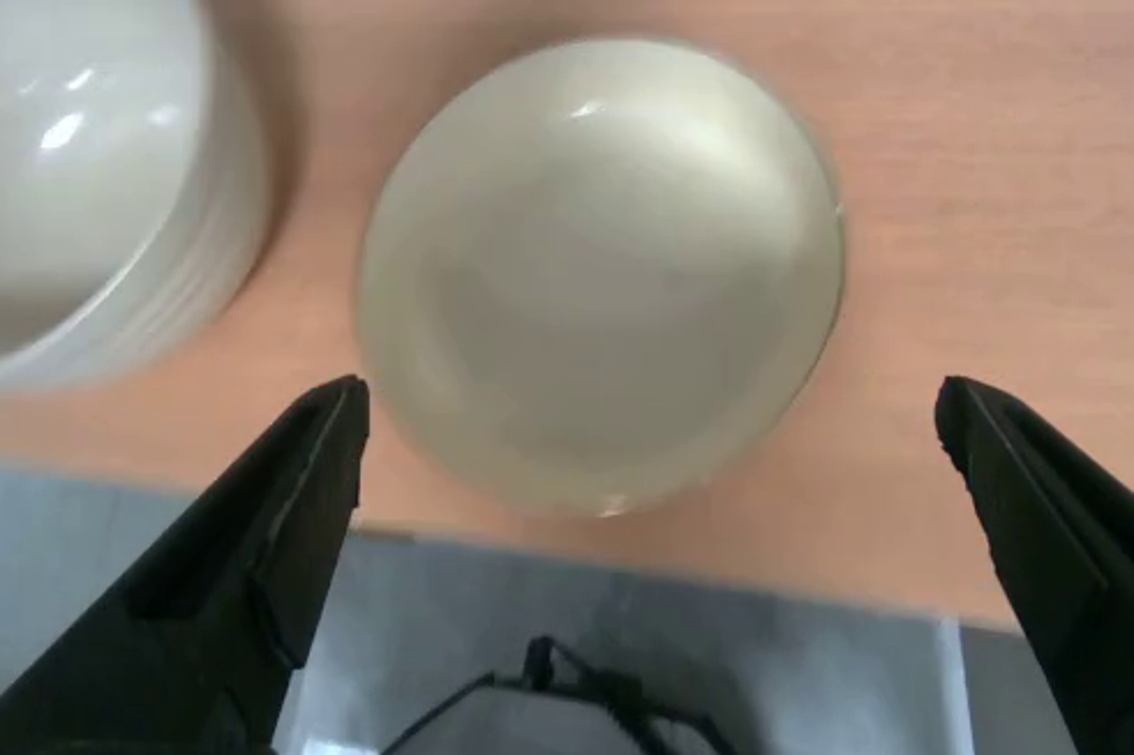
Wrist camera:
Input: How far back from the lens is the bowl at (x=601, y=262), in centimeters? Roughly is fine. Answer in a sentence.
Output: The estimated depth of the bowl at (x=601, y=262) from the camera is 25 cm.
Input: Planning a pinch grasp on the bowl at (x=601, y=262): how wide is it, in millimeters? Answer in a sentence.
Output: The physical width of the bowl at (x=601, y=262) comes out to 154 mm.
